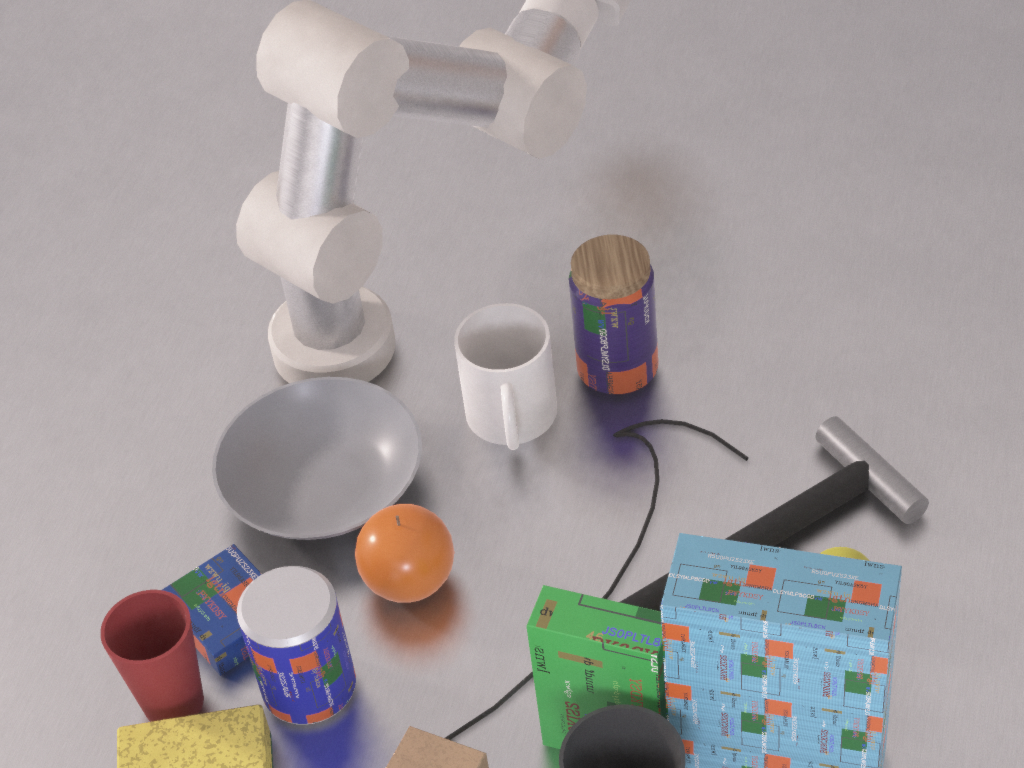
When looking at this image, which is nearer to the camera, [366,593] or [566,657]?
[566,657]

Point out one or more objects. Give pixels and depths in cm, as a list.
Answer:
- hammer [821,498]: 162.4 cm

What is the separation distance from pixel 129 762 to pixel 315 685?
0.482ft

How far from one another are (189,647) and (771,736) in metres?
0.434

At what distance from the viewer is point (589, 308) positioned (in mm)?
1674

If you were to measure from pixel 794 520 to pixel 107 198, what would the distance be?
2.560ft

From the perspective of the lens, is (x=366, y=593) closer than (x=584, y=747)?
No

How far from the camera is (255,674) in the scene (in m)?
1.530

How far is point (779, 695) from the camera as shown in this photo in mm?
1365

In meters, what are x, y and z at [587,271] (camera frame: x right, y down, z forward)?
(0.062, -0.093, 1.668)

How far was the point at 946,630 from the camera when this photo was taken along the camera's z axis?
155.6 centimetres

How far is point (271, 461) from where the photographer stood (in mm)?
1724

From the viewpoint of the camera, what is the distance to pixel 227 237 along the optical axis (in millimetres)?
1931

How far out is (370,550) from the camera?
5.178 ft

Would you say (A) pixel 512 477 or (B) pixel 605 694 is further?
(A) pixel 512 477

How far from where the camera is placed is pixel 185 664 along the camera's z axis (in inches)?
59.36

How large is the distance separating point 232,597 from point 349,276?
291 millimetres

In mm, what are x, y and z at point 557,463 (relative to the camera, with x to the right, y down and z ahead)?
(38, 67, 1704)
